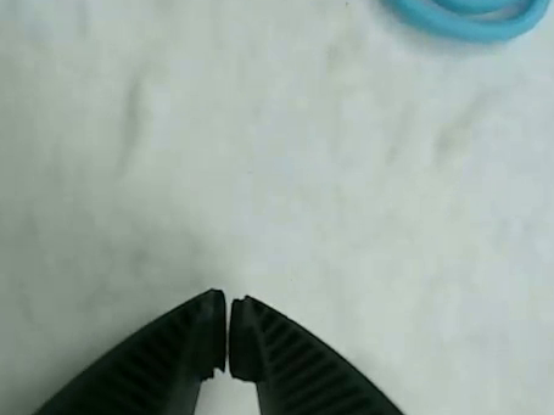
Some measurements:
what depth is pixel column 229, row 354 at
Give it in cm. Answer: 13.6 centimeters
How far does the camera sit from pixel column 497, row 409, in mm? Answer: 180 millimeters
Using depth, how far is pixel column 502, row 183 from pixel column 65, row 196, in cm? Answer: 14.2 centimeters
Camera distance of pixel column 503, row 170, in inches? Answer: 7.5 inches
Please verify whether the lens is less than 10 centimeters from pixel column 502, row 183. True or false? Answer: False
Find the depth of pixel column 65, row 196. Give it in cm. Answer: 16.0 centimeters
